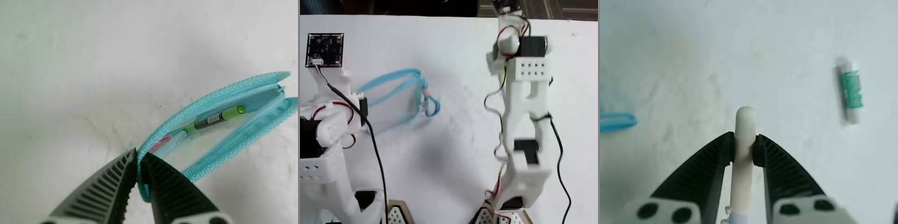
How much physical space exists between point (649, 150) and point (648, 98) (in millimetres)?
64

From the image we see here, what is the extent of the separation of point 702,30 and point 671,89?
0.083m

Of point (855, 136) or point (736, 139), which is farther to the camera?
point (855, 136)

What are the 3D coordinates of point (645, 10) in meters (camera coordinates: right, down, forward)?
(-0.131, -0.123, 0.254)

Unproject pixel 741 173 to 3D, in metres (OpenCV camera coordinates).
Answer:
(-0.007, 0.040, 0.139)

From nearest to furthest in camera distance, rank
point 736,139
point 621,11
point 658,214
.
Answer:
point 658,214 < point 736,139 < point 621,11

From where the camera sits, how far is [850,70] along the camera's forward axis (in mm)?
282

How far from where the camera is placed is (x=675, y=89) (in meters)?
0.261

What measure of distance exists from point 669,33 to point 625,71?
0.072 meters

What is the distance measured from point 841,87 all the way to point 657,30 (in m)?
0.245

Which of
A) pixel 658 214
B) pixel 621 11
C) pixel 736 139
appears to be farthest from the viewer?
pixel 621 11

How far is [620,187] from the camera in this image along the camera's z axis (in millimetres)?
260

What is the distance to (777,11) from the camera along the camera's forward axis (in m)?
0.270

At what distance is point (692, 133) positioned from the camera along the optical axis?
266 millimetres

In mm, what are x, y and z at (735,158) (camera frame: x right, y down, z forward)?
(-11, 30, 137)

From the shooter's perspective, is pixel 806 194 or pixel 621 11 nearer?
pixel 806 194

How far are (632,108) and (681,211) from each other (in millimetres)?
225

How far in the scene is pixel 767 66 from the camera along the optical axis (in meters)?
0.271

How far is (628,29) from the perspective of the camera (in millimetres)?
253

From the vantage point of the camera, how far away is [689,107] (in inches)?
10.40

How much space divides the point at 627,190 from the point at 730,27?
0.785 feet

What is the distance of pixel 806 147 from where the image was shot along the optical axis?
28.1 centimetres

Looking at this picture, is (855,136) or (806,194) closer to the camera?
(806,194)
